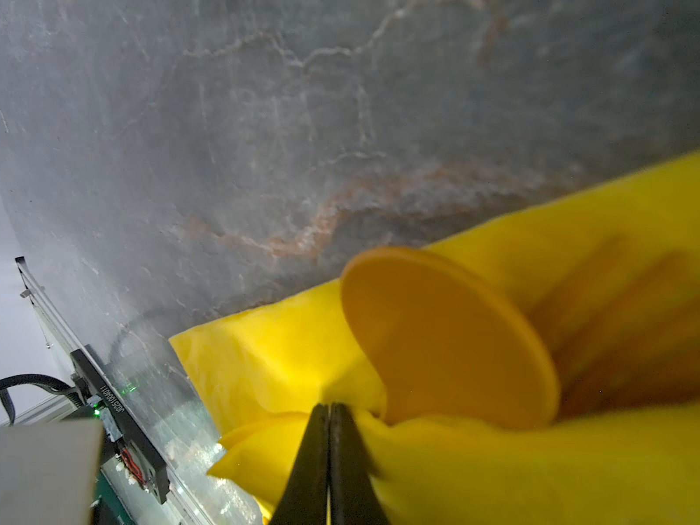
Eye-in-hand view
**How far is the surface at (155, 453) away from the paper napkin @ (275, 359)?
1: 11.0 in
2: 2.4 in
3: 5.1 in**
1

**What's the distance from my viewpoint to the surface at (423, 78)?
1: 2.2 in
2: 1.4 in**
1

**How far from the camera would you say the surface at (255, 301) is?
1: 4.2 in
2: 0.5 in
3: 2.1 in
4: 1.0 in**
1

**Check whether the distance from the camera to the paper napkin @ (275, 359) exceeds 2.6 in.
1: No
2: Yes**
2

